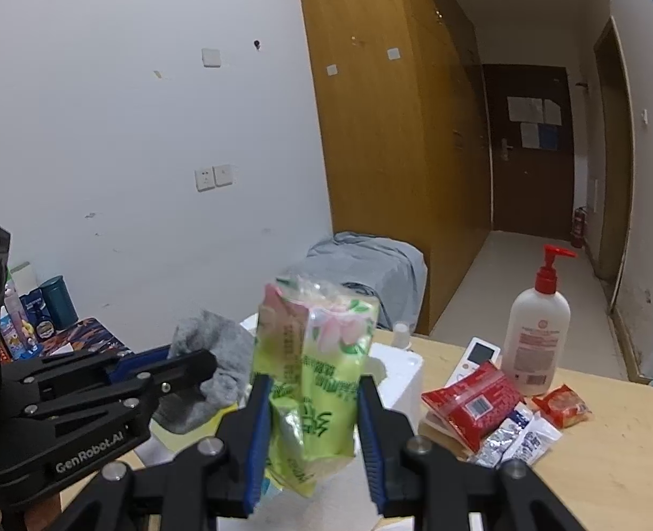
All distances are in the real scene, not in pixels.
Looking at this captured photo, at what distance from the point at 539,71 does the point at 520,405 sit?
159.01 inches

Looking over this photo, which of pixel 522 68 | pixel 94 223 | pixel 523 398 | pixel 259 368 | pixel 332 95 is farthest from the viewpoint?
pixel 522 68

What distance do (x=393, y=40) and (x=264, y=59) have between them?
2.072 feet

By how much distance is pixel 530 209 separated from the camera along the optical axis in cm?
333.9

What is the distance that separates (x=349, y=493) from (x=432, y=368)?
0.323 metres

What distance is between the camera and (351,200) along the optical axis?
181.6cm

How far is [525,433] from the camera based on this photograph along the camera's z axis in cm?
27.3

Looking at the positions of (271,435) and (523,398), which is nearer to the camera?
(271,435)

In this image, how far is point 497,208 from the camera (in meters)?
3.591

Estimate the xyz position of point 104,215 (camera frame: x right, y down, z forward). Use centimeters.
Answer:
(-72.0, -18.2, 88.6)

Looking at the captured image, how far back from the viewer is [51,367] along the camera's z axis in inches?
5.40

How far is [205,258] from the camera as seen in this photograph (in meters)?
1.252

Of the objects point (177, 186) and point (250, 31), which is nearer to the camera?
point (177, 186)

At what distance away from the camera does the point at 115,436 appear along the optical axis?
0.323 feet

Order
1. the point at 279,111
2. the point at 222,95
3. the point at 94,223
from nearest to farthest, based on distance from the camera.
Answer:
1. the point at 94,223
2. the point at 222,95
3. the point at 279,111

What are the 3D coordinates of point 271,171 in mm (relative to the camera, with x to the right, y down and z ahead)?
(-254, -445, 1492)

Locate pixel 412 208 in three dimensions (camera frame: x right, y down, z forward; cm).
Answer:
(43.8, -29.5, 162.6)

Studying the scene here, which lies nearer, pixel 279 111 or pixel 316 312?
pixel 316 312

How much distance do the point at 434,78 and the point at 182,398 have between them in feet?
6.405

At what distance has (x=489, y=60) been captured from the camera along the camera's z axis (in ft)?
9.740

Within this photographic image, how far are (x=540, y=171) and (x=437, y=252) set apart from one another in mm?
2536

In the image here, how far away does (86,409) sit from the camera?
0.347 feet

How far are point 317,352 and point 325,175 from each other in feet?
5.941
